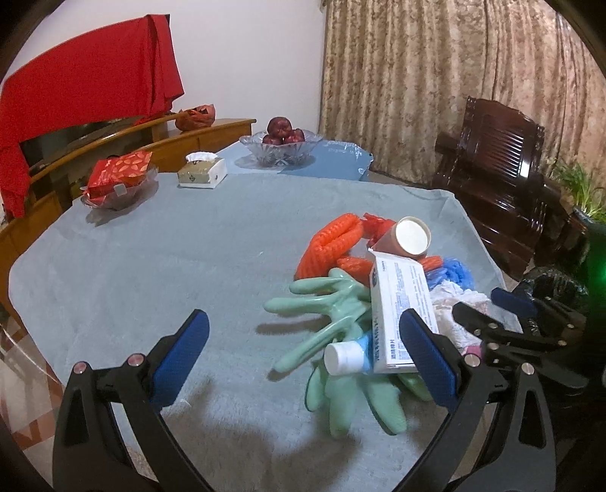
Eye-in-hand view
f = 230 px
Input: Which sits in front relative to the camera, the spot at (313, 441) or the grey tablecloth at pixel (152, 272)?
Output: spot at (313, 441)
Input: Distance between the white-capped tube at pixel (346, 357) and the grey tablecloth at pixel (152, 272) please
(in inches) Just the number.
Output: 11.9
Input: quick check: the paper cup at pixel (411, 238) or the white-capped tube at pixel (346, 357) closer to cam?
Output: white-capped tube
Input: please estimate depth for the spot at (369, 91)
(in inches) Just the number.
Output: 72.9
